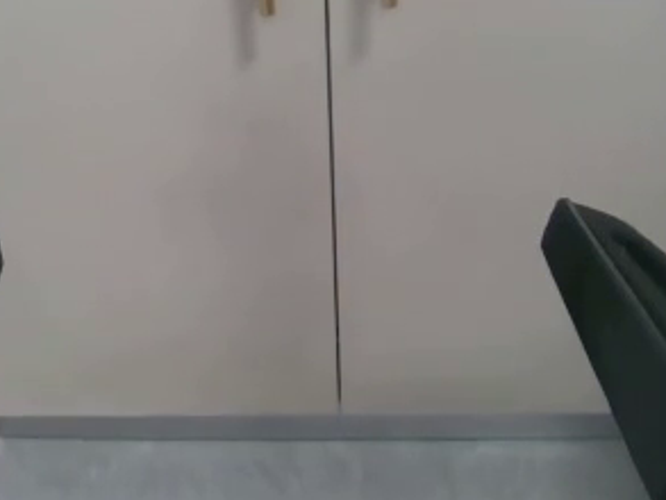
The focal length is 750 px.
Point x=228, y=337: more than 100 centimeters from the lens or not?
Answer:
No.
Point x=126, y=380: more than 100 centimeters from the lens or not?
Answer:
No.
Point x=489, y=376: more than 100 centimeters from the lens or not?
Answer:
No.
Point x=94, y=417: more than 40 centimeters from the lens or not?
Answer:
Yes.
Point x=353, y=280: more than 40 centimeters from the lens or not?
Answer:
Yes.
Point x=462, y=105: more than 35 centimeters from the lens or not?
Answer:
Yes.
